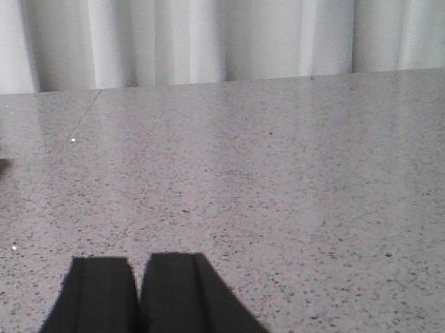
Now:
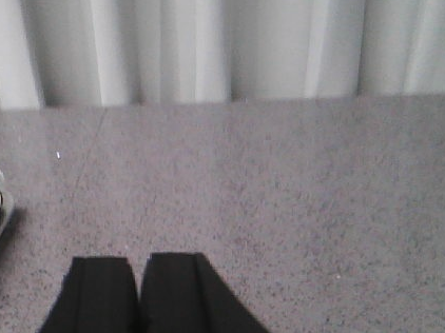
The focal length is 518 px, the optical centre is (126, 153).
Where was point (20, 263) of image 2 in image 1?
[3, 195]
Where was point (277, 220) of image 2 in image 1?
[271, 157]
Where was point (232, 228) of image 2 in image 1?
[224, 164]
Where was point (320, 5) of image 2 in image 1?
out of view
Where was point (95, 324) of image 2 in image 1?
on the gripper
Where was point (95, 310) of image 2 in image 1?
on the gripper
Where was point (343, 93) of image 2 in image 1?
[337, 73]
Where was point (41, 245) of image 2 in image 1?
[26, 181]
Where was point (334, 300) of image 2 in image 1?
[330, 210]
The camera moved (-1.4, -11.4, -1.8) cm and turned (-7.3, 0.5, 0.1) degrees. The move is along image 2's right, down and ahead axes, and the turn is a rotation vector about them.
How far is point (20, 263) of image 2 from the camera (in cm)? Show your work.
Same point in image 1: (3, 195)
Lens distortion: small
Without the rotation = (3, 195) rotated by (7.3, -0.5, -0.1) degrees = (-1, 129)
Parallax in y = 129 − 263 = -134 px
Pixels from centre = 129 − 153 = -24 px
Depth = (focal length × move down − pixels from centre × move ahead) ÷ parallax = (518 × (-11.4) − (-24) × (-1.8)) ÷ (-134) = (-5905.2 − 43.2) ÷ (-134) = -5948.4 ÷ (-134) = 44.4 cm
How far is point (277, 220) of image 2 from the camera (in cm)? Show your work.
Same point in image 1: (271, 157)
Lens distortion: small
Without the rotation = (271, 157) rotated by (7.3, -0.5, -0.1) degrees = (267, 91)
Parallax in y = 91 − 220 = -129 px
Pixels from centre = 91 − 153 = -62 px
Depth = (focal length × move down − pixels from centre × move ahead) ÷ parallax = (518 × (-11.4) − (-62) × (-1.8)) ÷ (-129) = (-5905.2 − 111.6) ÷ (-129) = -6016.8 ÷ (-129) = 46.6 cm
